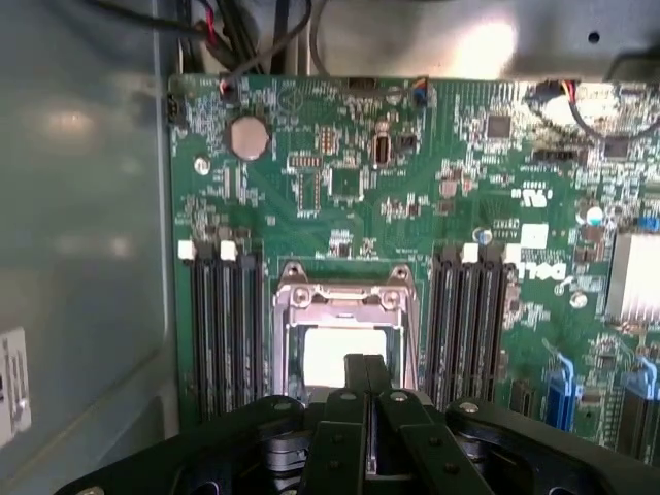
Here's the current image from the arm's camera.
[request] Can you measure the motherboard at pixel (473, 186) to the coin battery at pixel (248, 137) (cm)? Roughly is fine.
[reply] The distance is about 11 cm.
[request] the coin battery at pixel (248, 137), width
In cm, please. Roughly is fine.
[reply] Probably around 2 cm.
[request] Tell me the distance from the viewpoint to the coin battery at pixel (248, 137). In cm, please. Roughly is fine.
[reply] 20 cm, roughly.
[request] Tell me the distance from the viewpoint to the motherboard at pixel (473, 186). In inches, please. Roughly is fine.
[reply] Around 8 in.
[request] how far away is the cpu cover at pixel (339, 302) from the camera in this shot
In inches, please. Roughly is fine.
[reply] The camera is 8 in from the cpu cover at pixel (339, 302).
